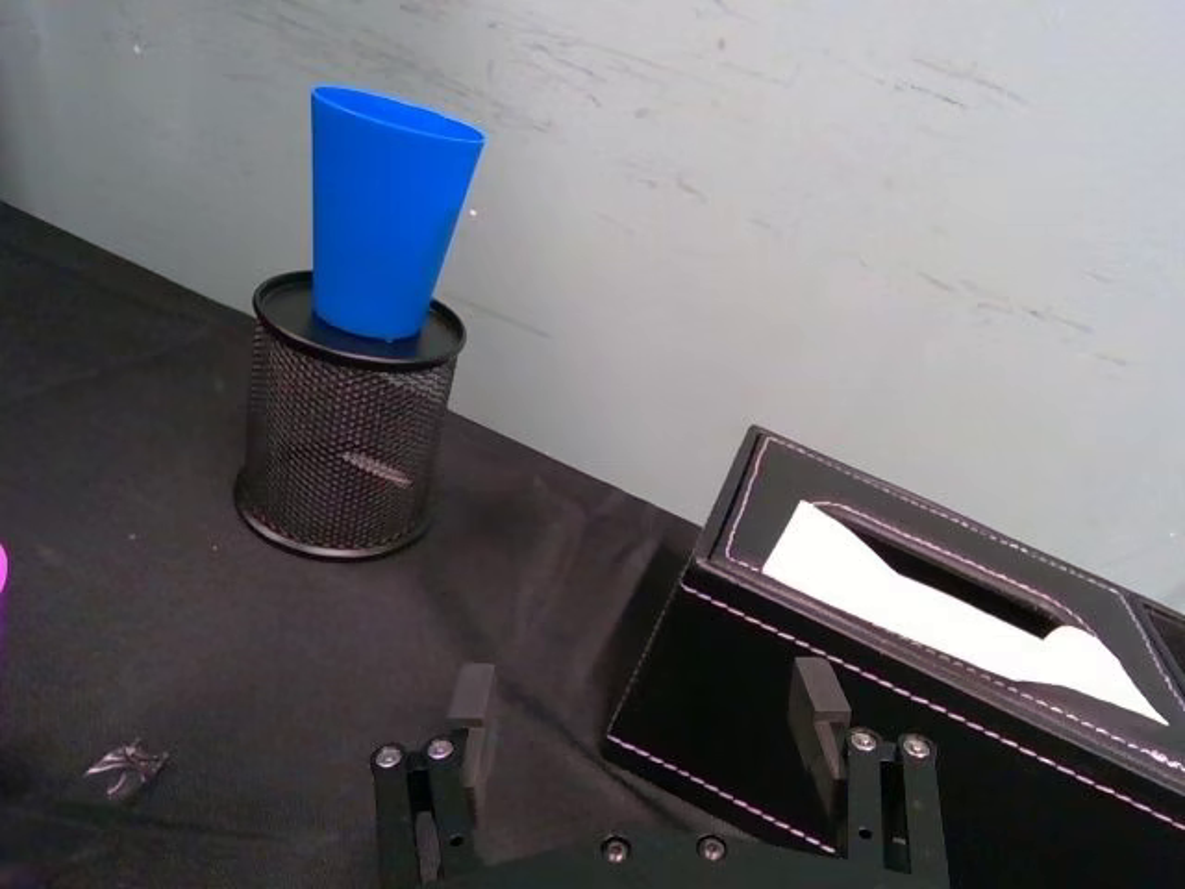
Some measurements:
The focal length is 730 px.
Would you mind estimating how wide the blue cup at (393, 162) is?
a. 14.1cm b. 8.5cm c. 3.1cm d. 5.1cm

d

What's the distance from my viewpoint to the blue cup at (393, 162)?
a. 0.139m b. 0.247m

b

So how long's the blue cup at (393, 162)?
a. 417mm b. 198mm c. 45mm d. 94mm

d

